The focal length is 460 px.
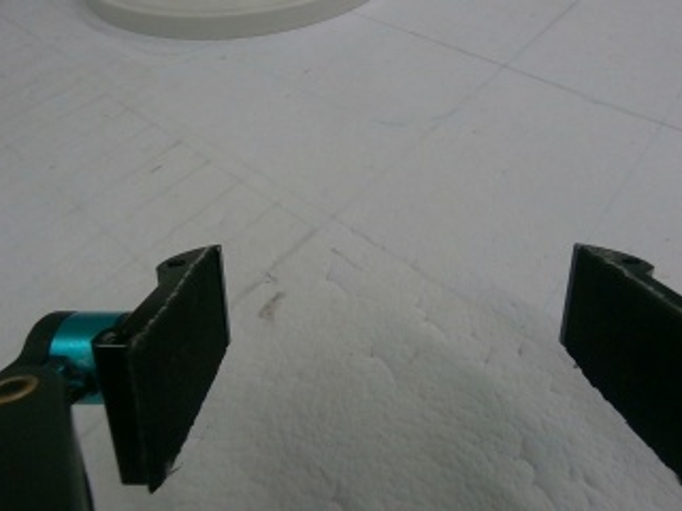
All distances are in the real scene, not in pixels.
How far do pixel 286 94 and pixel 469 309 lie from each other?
0.132m

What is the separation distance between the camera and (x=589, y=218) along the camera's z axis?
0.155 m

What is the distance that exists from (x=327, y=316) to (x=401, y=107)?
0.108 metres

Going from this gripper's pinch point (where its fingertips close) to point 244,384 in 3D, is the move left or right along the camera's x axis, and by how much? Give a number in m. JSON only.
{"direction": "left", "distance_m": 0.036}

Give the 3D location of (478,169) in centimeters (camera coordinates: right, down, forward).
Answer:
(5.2, -3.2, 17.3)

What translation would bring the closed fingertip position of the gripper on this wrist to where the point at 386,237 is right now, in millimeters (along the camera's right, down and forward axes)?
(5, -12, 42)

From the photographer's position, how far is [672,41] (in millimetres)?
224

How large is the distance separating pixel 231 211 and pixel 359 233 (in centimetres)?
4.7

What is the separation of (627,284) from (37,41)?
0.305m

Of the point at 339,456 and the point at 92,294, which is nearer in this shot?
the point at 339,456

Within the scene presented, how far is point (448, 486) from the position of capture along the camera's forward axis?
106 millimetres

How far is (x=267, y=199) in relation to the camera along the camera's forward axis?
0.553 feet

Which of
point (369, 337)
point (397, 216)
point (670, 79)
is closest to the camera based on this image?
point (369, 337)

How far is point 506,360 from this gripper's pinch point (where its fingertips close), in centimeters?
4.3

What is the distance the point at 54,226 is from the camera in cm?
16.5

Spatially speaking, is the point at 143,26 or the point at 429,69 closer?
the point at 429,69

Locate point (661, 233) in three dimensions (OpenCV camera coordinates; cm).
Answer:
(10.6, -0.7, 15.0)

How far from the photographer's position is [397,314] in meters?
0.136

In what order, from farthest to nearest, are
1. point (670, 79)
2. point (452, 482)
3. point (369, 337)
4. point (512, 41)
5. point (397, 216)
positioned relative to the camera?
point (512, 41), point (670, 79), point (397, 216), point (369, 337), point (452, 482)

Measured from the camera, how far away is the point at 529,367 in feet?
0.405

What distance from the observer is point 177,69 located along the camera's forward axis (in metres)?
0.230

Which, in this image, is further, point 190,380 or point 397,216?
point 397,216

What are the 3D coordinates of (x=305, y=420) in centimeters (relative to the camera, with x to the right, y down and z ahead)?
(-0.9, 4.2, 11.7)

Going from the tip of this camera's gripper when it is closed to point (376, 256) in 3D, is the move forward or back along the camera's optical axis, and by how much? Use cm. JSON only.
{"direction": "forward", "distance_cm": 3.7}

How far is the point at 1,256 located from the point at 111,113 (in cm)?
8.2

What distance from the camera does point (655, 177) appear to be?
166mm

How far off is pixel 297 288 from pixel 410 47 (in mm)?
153
